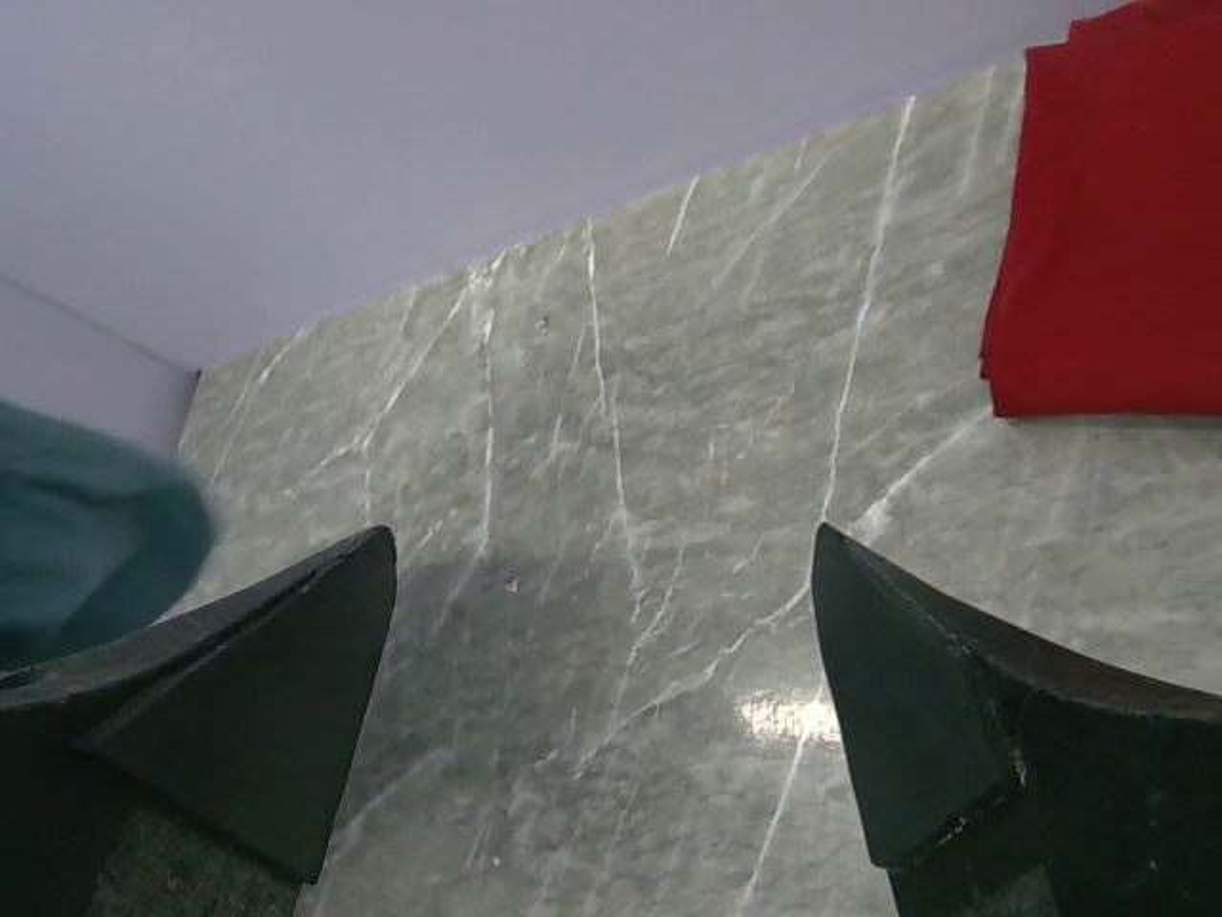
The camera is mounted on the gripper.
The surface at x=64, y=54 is 11.1 inches above the tabletop.
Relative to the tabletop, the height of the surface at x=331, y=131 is 6.1 inches.
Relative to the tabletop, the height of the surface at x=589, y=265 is 0.0 inches.
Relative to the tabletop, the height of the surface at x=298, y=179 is 5.3 inches.
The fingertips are 9.8 inches off the tabletop.
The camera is 14.5 inches above the tabletop.
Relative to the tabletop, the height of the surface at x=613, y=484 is 0.0 inches.
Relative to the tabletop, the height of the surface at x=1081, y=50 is 1.1 inches.
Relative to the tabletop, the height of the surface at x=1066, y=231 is 1.0 inches.
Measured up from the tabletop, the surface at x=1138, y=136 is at 1.0 inches.
